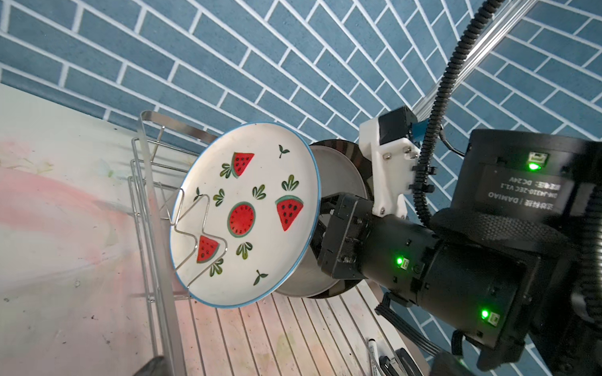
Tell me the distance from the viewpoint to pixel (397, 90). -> 71 centimeters
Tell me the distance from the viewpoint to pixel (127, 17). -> 40 centimeters
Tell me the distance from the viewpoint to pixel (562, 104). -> 58 centimeters
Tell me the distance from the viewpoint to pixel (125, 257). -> 30 centimeters
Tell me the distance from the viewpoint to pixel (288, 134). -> 31 centimeters
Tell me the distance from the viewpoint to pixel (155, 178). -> 42 centimeters
